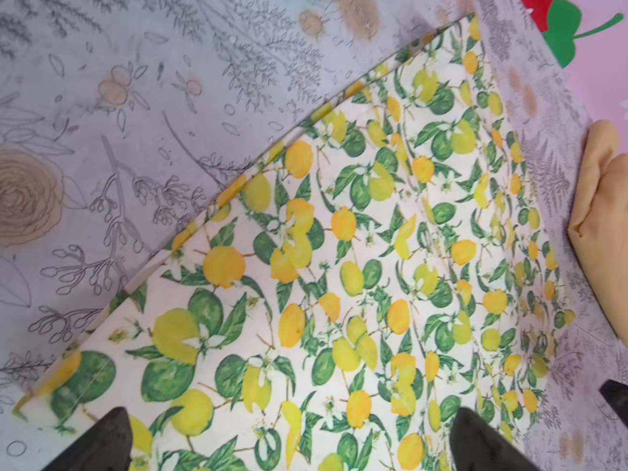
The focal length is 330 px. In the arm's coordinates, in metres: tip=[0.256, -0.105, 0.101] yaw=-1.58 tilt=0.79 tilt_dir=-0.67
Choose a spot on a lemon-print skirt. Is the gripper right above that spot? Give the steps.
Lemon-print skirt: at (344, 310)
Going straight down, the gripper lands at: (196, 360)
Gap right in the picture: about 0.104 m
Gap up in the picture: about 0.019 m
Picture right, in the arm's axes = (cos(yaw), sin(yaw)) = (cos(-1.58), sin(-1.58)) = (-0.009, -1.000)
Picture up, in the arm's axes = (-sin(yaw), cos(yaw)) = (1.000, -0.009)
Move = gap right * picture right + gap up * picture up = 0.104 * (-0.009, -1.000) + 0.019 * (1.000, -0.009) = (0.018, -0.104) m
New position = tip + move = (0.256, -0.105) + (0.018, -0.104) = (0.274, -0.209) m
Distance to move = sqrt(0.018^2 + (-0.104)^2) = 0.106 m
Lined up (within 0.02 m)? 0.106 >= 0.02, so no
